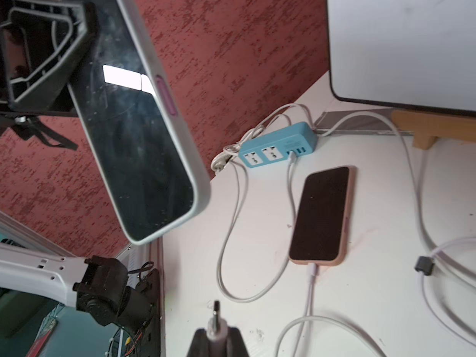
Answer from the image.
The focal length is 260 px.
Planning a pinch grasp: is the phone at x=324, y=209 narrower than the 4 cm finger gap?
A. No
B. Yes
A.
At what distance from the camera does the blue power strip appear?
A. 108.1 cm
B. 225.5 cm
C. 51.8 cm
C.
Sanity check: how long is the blue power strip really?
A. 7.8 cm
B. 16.1 cm
B.
